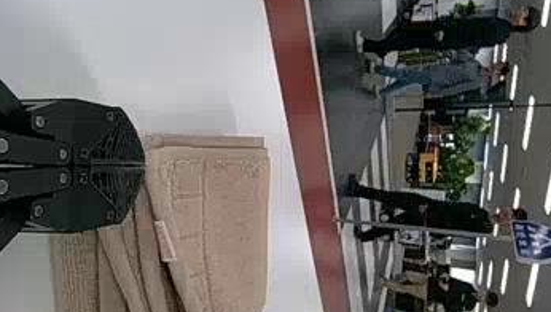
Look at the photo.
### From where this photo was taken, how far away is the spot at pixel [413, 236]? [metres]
It's 6.04 meters away.

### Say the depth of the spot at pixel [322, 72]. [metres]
Maybe 3.22 meters.

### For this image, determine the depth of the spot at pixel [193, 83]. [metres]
Around 0.31 meters.

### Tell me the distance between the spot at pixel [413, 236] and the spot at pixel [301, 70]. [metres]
Approximately 4.46 meters.

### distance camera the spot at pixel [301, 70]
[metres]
Around 2.74 meters.

